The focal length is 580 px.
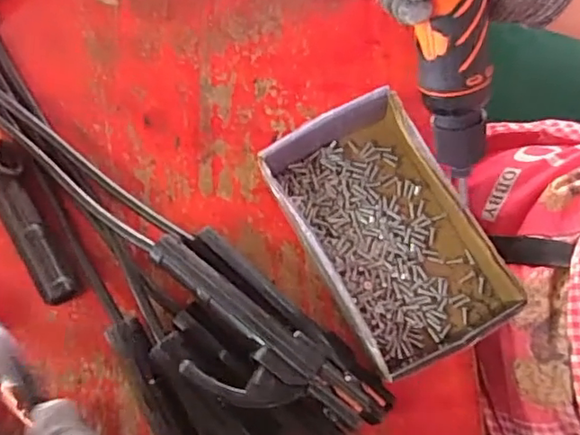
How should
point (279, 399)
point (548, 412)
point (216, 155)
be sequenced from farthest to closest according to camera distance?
point (216, 155), point (548, 412), point (279, 399)

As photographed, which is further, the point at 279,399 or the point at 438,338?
the point at 438,338

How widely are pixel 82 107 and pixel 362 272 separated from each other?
0.295 m

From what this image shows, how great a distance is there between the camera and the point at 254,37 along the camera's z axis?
53.9 cm

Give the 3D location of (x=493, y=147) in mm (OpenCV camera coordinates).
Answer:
(203, -70, 582)

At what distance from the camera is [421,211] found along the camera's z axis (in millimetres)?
487

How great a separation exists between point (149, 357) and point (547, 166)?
38.5 centimetres

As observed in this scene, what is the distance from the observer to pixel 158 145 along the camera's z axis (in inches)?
20.16

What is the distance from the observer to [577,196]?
0.476m

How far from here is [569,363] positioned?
1.418 ft

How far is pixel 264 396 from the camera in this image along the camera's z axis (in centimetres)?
39.9

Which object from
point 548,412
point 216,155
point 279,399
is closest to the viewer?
point 279,399

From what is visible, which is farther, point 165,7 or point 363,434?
point 165,7

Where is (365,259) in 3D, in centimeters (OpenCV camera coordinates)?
(6.1, 3.4, 46.9)

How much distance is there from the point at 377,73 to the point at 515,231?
18.8cm

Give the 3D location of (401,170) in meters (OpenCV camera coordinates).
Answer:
(0.095, -0.040, 0.497)

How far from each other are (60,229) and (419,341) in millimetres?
313

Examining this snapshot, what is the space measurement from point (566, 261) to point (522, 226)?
0.056 m

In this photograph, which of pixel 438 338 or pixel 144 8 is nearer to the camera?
pixel 438 338

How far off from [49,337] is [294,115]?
27.8cm

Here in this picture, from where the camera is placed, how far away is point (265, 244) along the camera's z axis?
491 millimetres

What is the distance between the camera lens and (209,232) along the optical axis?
0.464 metres

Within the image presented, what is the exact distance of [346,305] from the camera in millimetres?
441
